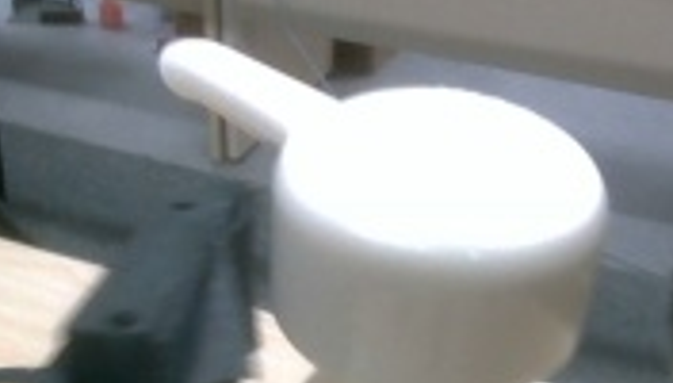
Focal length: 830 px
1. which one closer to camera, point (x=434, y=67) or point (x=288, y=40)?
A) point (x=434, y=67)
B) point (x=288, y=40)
B
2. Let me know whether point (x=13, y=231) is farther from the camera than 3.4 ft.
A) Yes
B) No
A
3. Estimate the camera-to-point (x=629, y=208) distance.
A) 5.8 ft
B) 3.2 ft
A
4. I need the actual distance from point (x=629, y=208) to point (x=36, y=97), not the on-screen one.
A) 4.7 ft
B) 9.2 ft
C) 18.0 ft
A
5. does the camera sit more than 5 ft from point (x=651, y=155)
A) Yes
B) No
A
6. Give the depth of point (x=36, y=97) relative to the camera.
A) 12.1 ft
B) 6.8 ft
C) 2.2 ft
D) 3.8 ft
B
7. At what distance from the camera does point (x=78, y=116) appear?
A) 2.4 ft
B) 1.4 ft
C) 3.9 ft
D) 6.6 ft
D
